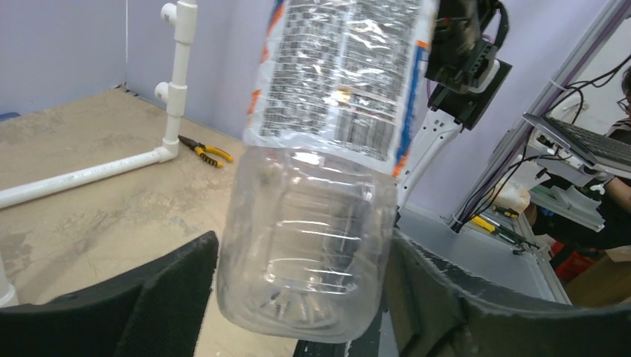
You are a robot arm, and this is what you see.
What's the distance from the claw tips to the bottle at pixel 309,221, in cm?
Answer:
About 4.5 centimetres
